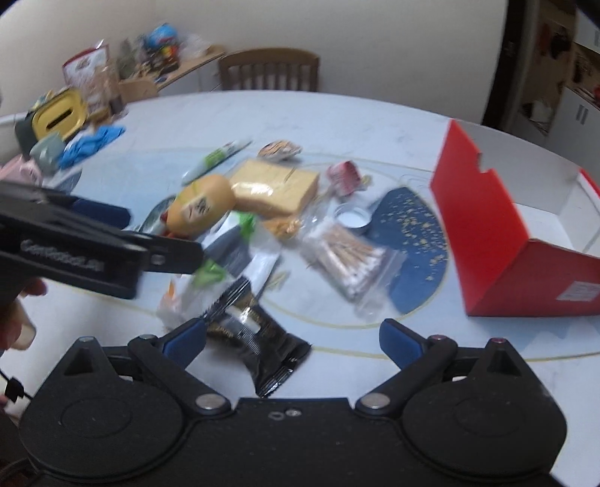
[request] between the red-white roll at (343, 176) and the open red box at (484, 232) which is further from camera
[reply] the red-white roll
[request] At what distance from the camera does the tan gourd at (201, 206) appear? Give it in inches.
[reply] 9.8 in
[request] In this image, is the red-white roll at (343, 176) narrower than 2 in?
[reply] yes
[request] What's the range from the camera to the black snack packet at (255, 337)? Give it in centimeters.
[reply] 18.7 cm
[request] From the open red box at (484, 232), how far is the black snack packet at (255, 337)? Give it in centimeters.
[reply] 21.6 cm
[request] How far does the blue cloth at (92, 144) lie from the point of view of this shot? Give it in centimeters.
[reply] 45.4 cm
